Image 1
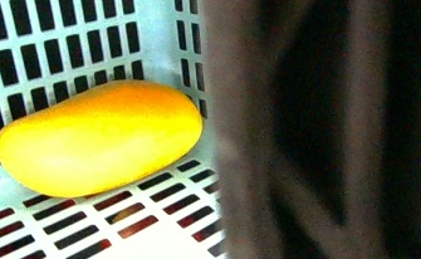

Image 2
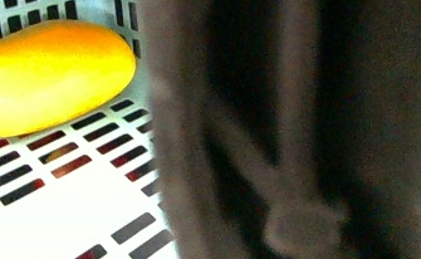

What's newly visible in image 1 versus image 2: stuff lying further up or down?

up

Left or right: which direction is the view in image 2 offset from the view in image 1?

right

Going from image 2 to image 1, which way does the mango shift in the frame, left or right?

right

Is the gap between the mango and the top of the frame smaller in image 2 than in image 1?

yes

